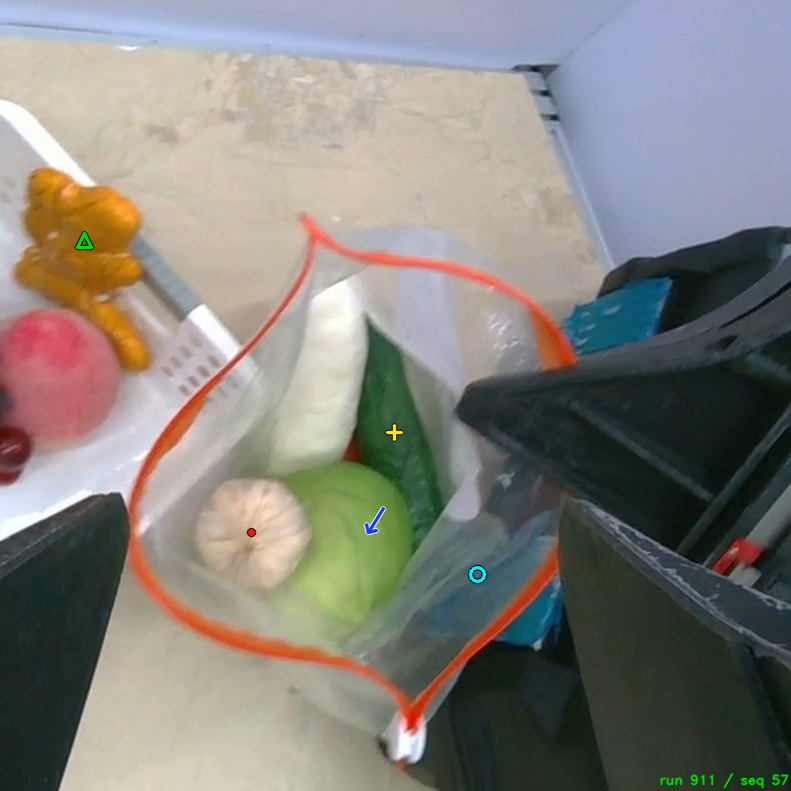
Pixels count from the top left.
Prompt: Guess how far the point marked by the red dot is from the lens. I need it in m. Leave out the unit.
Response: 0.307

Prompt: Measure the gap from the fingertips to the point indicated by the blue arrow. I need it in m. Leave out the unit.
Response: 0.207

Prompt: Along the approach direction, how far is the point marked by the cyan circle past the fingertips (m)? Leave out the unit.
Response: 0.046

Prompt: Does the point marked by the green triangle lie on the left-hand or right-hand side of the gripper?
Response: left

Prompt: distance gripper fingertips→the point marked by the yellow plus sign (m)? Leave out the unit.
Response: 0.276

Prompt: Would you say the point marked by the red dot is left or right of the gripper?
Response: left

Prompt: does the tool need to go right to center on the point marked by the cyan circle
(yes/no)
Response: yes

